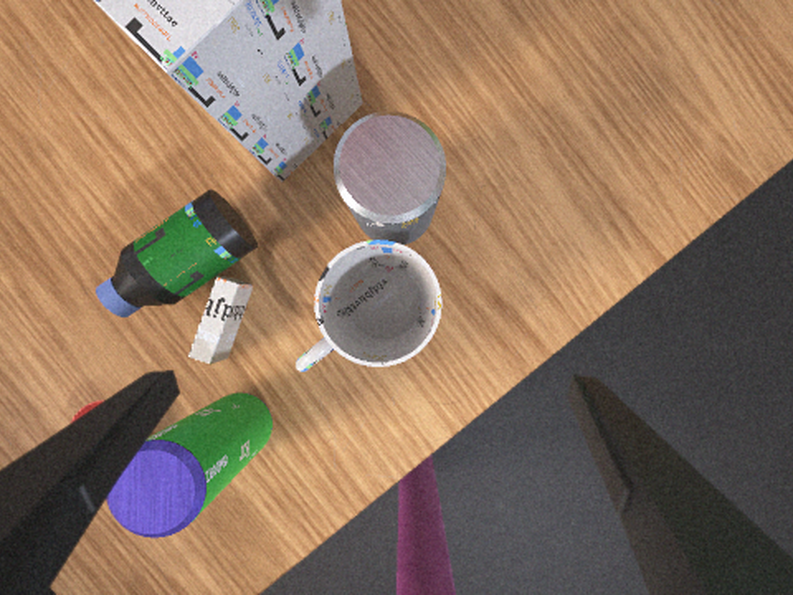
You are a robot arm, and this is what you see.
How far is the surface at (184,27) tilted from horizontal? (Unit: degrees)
approx. 0 degrees
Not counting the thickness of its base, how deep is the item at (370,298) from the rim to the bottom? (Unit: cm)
approx. 9.4cm
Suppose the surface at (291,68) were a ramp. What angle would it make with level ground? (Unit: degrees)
approx. 90 degrees
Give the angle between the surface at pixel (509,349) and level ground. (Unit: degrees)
approx. 0 degrees
